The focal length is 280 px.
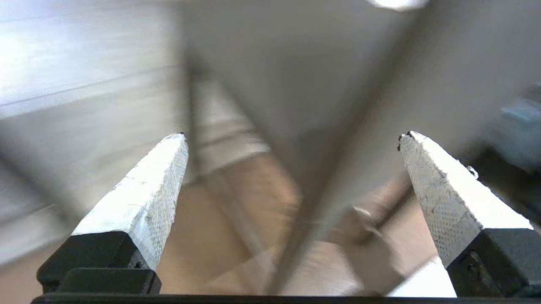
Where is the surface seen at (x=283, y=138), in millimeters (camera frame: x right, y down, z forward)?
(13, -18, 311)

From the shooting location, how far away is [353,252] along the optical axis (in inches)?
33.17

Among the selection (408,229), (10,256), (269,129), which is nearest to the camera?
(269,129)

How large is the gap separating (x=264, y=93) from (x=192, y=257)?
59.0 centimetres

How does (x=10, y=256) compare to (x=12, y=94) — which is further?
(x=12, y=94)

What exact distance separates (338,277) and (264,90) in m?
0.649

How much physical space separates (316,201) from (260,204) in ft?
2.147

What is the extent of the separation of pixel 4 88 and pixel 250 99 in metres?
1.283

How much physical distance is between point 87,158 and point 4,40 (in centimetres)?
91.8

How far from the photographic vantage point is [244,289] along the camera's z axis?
735mm

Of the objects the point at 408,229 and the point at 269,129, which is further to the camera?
the point at 408,229

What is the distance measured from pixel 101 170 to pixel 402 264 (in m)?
1.012

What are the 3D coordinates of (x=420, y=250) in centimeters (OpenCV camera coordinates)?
(48.3, 31.0, 88.1)

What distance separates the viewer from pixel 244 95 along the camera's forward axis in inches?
13.70

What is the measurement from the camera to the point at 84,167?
898 millimetres

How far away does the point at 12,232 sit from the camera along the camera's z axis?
0.728 metres

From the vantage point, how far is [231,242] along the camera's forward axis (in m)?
0.812

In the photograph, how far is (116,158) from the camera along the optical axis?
0.942m

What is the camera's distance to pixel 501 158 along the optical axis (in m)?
0.882

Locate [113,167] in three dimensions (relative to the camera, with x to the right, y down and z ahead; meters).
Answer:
(-0.532, 0.044, 0.916)

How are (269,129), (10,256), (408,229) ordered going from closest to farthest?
(269,129), (10,256), (408,229)

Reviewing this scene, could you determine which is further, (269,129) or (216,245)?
(216,245)

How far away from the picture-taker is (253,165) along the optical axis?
3.333ft
